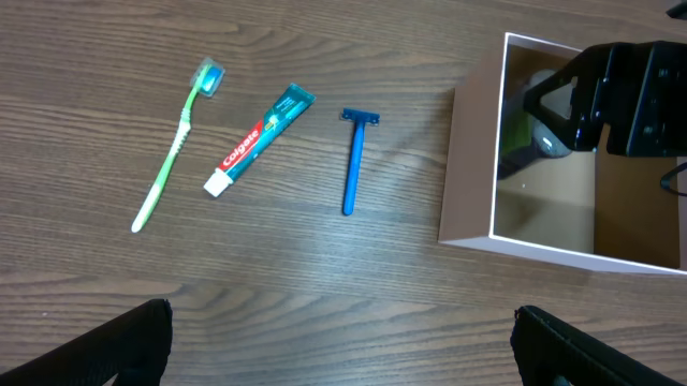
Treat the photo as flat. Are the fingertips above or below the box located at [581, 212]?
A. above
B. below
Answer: B
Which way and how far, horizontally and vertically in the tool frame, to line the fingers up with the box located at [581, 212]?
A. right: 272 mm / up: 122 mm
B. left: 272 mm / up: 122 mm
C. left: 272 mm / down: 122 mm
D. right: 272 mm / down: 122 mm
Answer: D
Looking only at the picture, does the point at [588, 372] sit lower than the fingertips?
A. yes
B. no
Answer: A
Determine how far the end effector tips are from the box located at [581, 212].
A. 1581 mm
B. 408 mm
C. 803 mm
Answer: B
